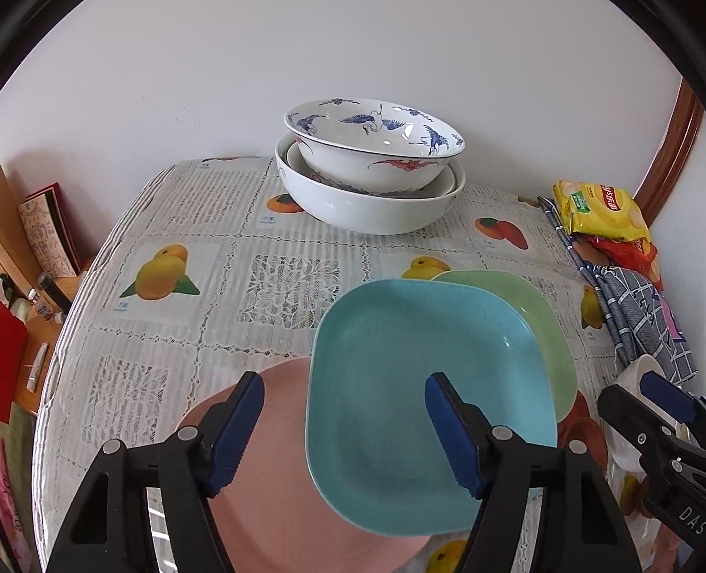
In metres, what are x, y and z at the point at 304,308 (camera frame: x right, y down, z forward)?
(-0.038, 0.017, 0.218)

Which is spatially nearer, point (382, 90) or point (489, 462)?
point (489, 462)

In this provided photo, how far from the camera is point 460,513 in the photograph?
98 mm

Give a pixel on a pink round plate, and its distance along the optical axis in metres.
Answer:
[265,490], 0.132 metres

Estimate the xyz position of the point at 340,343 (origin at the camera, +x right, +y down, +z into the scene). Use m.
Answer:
(-0.007, 0.032, 0.158)

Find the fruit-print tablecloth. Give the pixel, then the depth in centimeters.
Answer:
[164, 223], 26.3 centimeters

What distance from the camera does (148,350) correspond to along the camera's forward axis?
17.5 cm

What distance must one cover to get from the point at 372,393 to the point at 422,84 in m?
0.376

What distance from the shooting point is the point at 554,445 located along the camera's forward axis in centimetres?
11.0

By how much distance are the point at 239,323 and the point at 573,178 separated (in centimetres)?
59.6

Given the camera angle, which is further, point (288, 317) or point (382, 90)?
point (382, 90)

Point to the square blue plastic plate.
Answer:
(418,397)

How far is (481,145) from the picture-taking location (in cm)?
36.8

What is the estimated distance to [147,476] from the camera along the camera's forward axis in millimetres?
52

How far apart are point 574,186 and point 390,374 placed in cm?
44.5

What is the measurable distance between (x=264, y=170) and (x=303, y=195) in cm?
15.3

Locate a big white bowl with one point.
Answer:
[371,204]

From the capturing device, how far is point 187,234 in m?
0.254

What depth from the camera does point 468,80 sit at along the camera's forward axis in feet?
0.961

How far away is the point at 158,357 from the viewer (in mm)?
174

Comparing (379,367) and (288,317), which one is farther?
(288,317)

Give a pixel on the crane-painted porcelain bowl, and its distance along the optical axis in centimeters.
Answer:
[371,140], 32.5 centimeters
